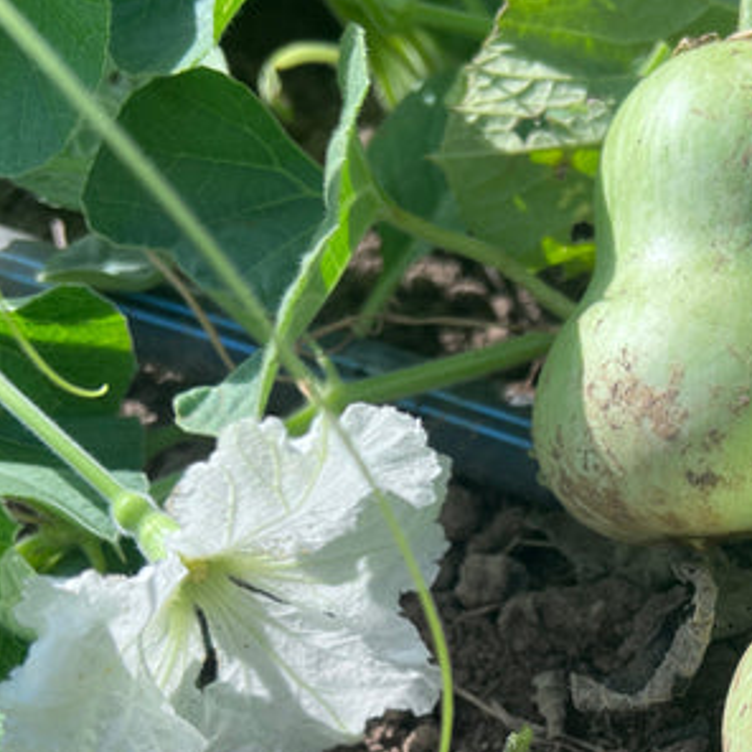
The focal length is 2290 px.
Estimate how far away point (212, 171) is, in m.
0.721
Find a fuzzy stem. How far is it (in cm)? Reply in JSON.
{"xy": [430, 374], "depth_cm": 74.1}
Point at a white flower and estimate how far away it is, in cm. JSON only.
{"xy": [229, 631], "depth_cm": 63.1}
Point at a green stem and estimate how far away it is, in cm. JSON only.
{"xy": [128, 156], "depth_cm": 51.6}
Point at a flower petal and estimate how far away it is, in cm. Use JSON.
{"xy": [301, 483], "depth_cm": 61.0}
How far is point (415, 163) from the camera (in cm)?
81.4
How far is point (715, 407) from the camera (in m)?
0.627
